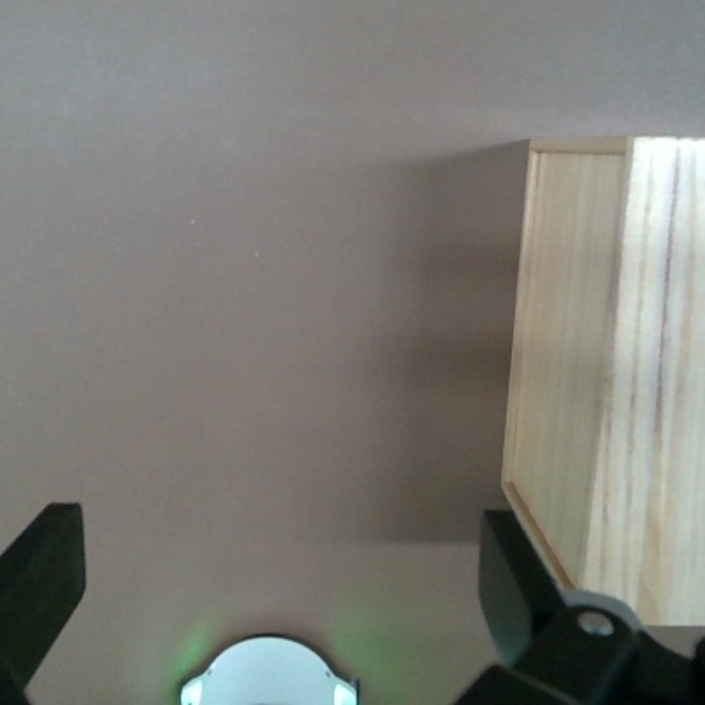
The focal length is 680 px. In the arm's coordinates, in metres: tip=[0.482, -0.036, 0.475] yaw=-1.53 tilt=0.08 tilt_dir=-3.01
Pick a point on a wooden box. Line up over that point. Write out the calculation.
Wooden box: pixel (690, 465)
Going straight down, the gripper lands at: (311, 273)
Gap right in the picture ≈ 0.259 m
Gap up in the picture ≈ -0.109 m
Picture right, in the arm's axes = (cos(yaw), sin(yaw)) = (cos(-1.53), sin(-1.53)) = (0.041, -0.999)
Picture up, in the arm's axes = (-sin(yaw), cos(yaw)) = (0.999, 0.041)
Move = gap right · picture right + gap up · picture up = 0.259 · (0.041, -0.999) + (-0.109) · (0.999, 0.041) = (-0.098, -0.263) m
New position = tip + move = (0.482, -0.036) + (-0.098, -0.263) = (0.384, -0.299) m
Length of the move = √((-0.098)² + (-0.263)²) = 0.281 m
Lined up to begin with (within 0.02 m)? 0.281 ≥ 0.02, so no
